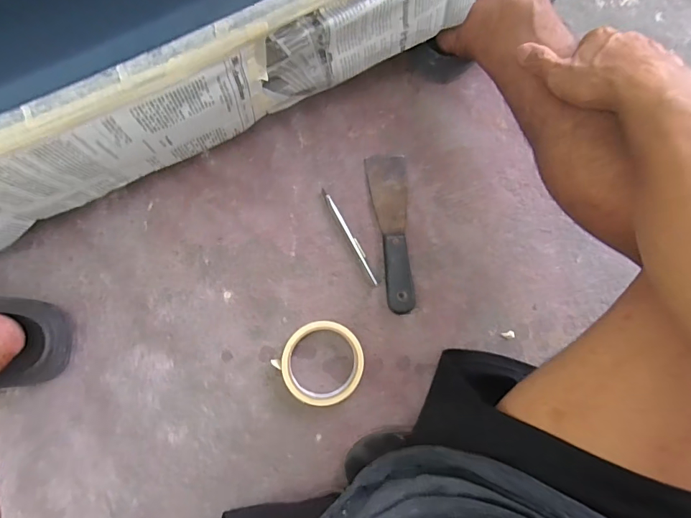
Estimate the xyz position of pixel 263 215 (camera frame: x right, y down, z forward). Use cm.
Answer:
(-9.9, -5.3, 50.5)

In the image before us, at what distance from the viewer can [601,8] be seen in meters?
0.577

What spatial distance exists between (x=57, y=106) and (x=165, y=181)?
19.3 cm

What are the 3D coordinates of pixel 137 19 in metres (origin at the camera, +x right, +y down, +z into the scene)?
(-0.153, -0.176, 0.306)

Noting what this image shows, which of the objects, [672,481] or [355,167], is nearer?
[672,481]

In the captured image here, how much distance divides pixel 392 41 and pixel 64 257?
43.3 cm

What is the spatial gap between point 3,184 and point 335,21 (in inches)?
12.32

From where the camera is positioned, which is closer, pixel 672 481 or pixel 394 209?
pixel 672 481

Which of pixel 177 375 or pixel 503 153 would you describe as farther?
pixel 503 153

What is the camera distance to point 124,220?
486 mm

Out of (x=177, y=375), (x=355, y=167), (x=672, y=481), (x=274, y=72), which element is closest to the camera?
(x=672, y=481)

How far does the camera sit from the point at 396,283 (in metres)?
0.498

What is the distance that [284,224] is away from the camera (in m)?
0.507

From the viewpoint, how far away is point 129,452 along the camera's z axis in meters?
0.464

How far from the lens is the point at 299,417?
0.485 m

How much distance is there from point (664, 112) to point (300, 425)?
1.467ft

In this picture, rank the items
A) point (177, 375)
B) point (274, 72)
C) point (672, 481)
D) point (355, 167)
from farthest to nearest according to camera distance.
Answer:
point (355, 167) > point (177, 375) > point (274, 72) > point (672, 481)

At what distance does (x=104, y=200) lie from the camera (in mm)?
488

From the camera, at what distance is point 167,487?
0.465 metres

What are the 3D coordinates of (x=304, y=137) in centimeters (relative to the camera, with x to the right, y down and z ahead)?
(-5.2, -15.2, 52.1)

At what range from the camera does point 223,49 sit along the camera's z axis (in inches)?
12.93

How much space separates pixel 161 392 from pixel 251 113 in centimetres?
32.6

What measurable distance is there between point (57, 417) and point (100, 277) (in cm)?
15.8
